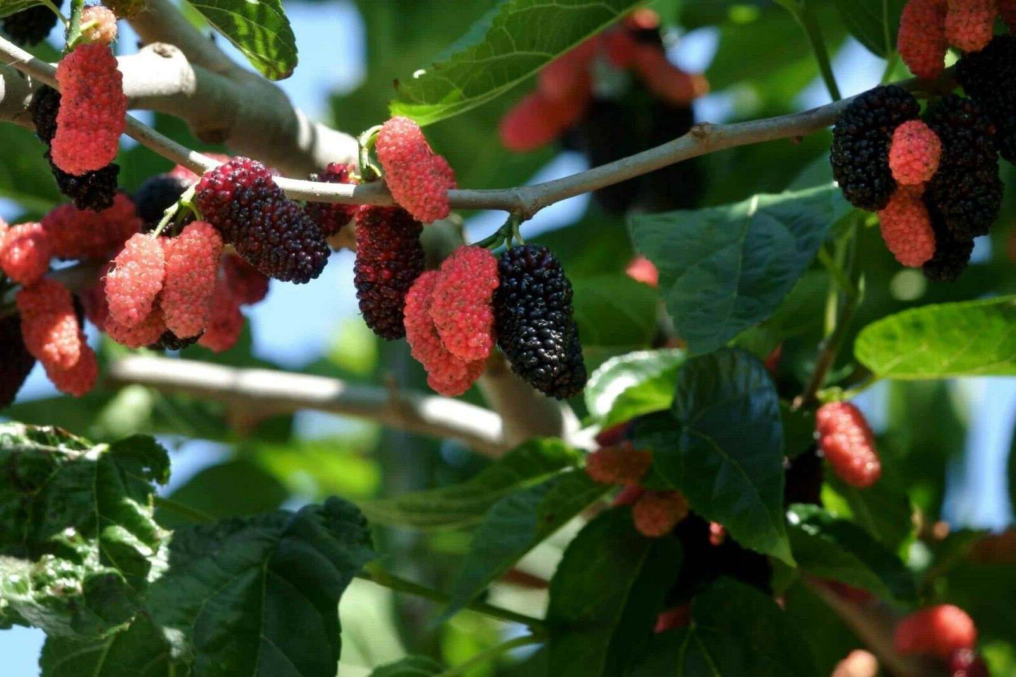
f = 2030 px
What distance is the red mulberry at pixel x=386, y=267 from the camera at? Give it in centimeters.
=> 33.2
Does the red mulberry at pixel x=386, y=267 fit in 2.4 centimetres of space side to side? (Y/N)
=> Y
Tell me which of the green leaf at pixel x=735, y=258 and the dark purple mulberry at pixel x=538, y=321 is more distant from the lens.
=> green leaf
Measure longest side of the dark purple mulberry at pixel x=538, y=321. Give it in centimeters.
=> 2.5
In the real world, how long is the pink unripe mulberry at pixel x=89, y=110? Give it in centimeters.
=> 2.0
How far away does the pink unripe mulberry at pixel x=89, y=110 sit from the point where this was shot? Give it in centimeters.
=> 31.2
